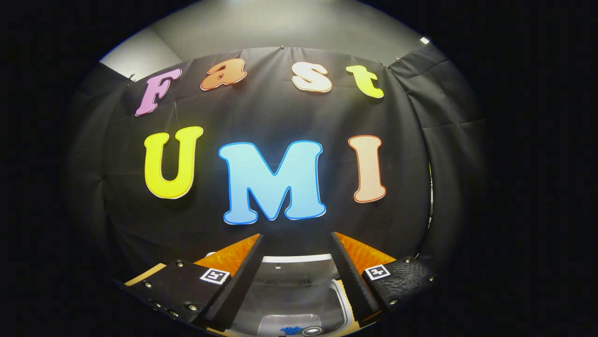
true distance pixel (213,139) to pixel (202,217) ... 304 mm
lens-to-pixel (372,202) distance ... 528 mm
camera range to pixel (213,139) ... 442 mm
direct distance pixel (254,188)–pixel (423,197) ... 757 mm
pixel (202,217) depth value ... 411 mm
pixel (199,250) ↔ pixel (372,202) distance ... 704 mm
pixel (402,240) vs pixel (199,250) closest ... pixel (199,250)
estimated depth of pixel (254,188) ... 447 mm
